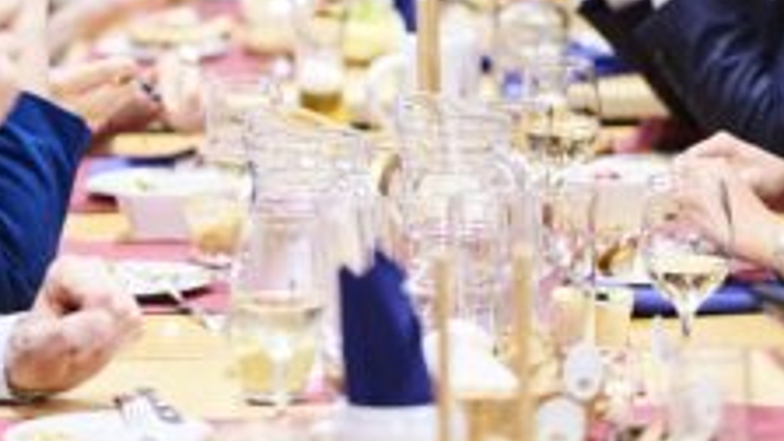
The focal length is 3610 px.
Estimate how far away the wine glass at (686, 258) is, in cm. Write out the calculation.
Endpoints: (669, 177), (687, 338)
Physical size: about 16.6 cm
Apparent size = sqrt((687 - 669)^2 + (338 - 177)^2) = 162 px
Distance = focal length * physical size / apparent size = 3610 * 16.6 / 162 = 369.9 cm
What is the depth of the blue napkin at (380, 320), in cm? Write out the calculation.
Endpoints: (380, 250), (388, 408)
Physical size: about 12.5 cm
Apparent size = sqrt((388 - 380)^2 + (408 - 250)^2) = 158 px
Distance = focal length * physical size / apparent size = 3610 * 12.5 / 158 = 285.6 cm
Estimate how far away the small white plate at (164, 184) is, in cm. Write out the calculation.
Endpoints: (90, 193), (240, 177)
Physical size: about 19.6 cm
Apparent size = sqrt((240 - 90)^2 + (193 - 177)^2) = 151 px
Distance = focal length * physical size / apparent size = 3610 * 19.6 / 151 = 468.6 cm
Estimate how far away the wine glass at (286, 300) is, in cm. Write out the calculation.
Endpoints: (288, 193), (271, 407)
Physical size: about 20.2 cm
Apparent size = sqrt((288 - 271)^2 + (407 - 193)^2) = 215 px
Distance = focal length * physical size / apparent size = 3610 * 20.2 / 215 = 339.2 cm
